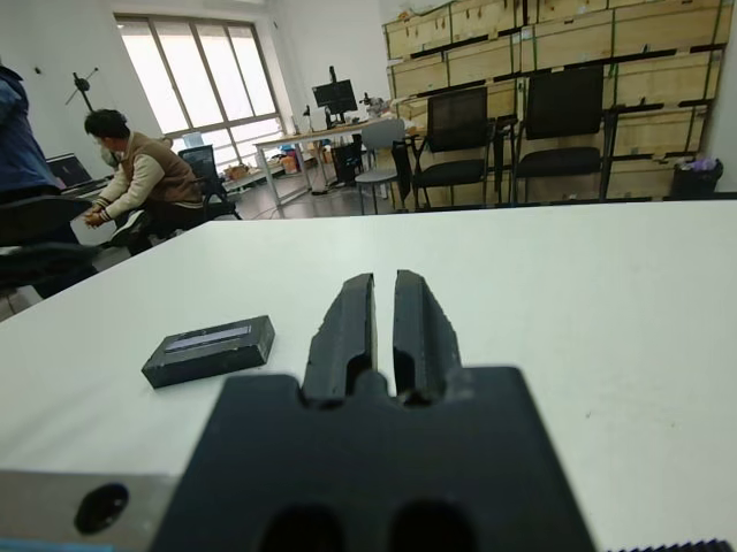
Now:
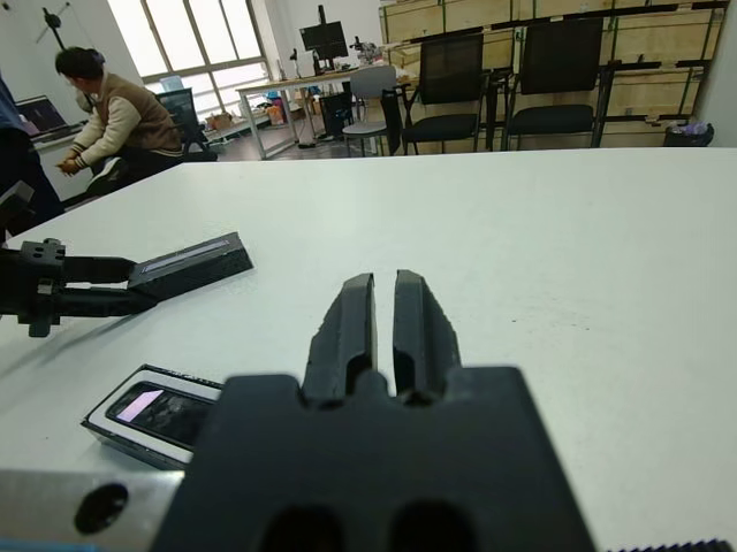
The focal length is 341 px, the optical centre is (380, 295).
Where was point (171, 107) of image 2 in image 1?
[192, 162]
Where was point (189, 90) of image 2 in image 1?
[210, 146]
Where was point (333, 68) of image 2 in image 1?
[344, 121]
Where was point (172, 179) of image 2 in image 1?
[196, 240]
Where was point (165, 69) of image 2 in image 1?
[186, 126]
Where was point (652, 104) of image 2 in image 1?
[658, 142]
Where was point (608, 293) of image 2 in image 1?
[676, 381]
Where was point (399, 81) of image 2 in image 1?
[407, 132]
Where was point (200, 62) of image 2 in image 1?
[219, 119]
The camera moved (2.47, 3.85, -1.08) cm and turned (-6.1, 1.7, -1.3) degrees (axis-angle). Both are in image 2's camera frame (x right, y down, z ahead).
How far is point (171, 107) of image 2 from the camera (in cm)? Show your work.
Match in image 1: (192, 162)
Lens distortion: small
Without the rotation = (192, 162) rotated by (6.1, -1.7, 1.3) degrees = (172, 111)
Shift in y = 111 − 107 = 4 px, too small to triangulate
Estimated depth ≈ 257.6 cm
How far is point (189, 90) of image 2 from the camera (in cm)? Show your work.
Match in image 1: (210, 146)
Lens distortion: small
Without the rotation = (210, 146) rotated by (6.1, -1.7, 1.3) degrees = (191, 93)
Shift in y = 93 − 90 = 3 px, too small to triangulate
Estimated depth ≈ 260.9 cm
